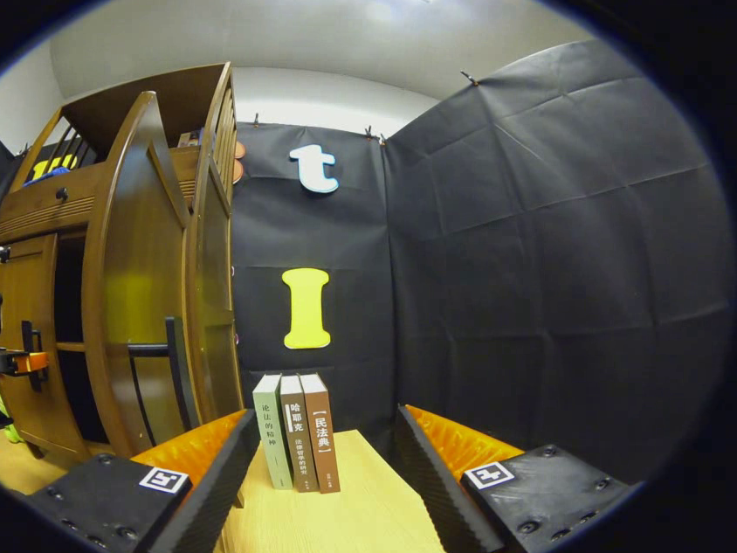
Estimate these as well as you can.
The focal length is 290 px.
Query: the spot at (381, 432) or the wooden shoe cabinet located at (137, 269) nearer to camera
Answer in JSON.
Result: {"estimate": "wooden shoe cabinet located at (137, 269)"}
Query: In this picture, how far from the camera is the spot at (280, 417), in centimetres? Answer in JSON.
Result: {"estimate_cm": 41.8}
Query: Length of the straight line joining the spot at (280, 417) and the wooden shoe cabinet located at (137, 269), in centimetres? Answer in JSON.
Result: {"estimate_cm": 40.3}
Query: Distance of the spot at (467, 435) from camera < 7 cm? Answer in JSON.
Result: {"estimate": false}
